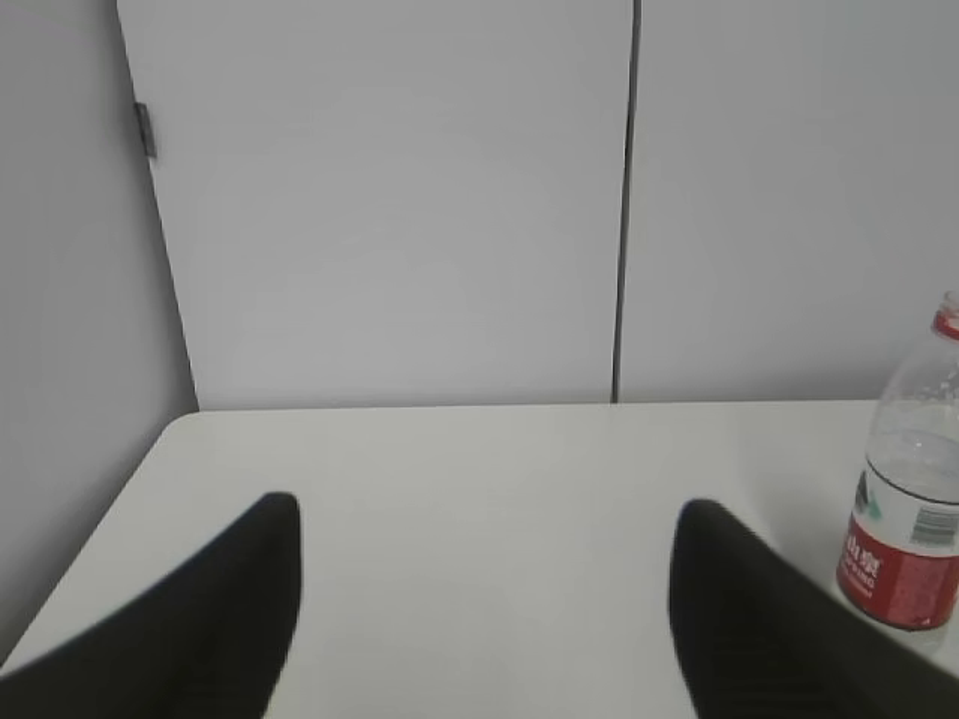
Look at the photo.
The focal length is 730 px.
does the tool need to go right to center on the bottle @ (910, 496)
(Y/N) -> Y
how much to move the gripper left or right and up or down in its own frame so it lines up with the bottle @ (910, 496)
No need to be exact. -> right 213 mm / down 135 mm
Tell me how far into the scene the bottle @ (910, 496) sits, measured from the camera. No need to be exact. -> 374 mm
